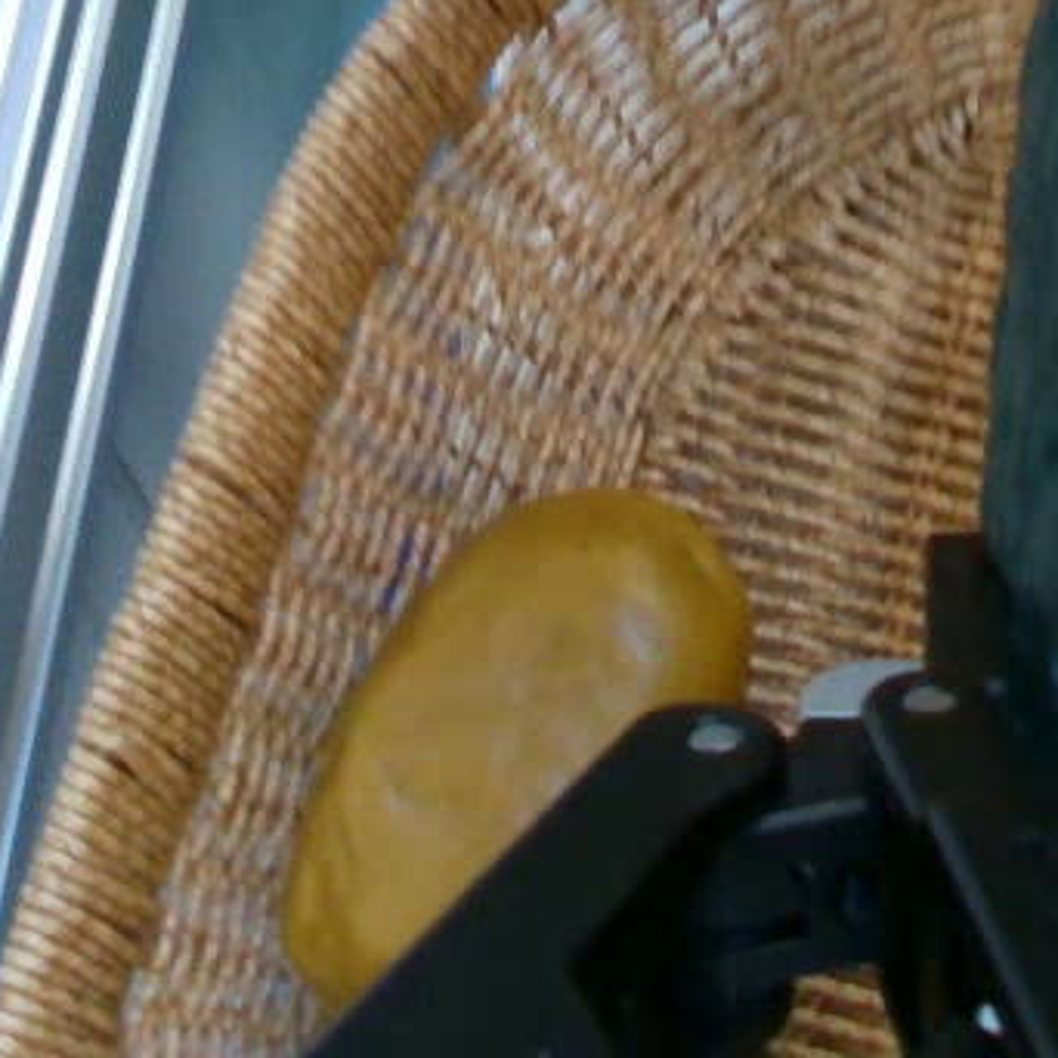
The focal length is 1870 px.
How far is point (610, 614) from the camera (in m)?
0.282
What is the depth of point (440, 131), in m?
0.316
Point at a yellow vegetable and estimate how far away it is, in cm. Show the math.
Pixel: (589, 610)
Opposite edges: (295, 862), (711, 535)
Size in pixels = sqrt((711 - 295)^2 + (862 - 535)^2) = 529 px
Real size: about 7.8 cm
Distance = focal length * real size / size in pixels = 1870 * 7.8 / 529 = 27.6 cm
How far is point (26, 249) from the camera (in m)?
0.459
